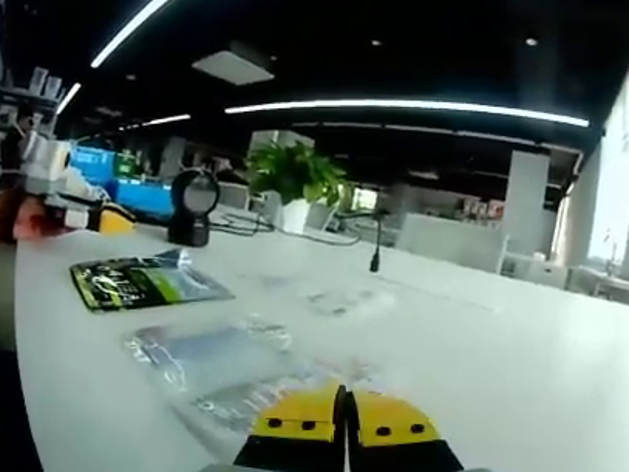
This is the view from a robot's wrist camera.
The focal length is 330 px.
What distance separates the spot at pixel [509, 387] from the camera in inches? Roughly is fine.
8 inches

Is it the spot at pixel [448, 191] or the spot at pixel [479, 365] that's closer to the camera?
the spot at pixel [479, 365]

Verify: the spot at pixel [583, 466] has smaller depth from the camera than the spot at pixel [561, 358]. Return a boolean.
true

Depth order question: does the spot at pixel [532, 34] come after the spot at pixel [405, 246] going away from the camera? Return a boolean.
true

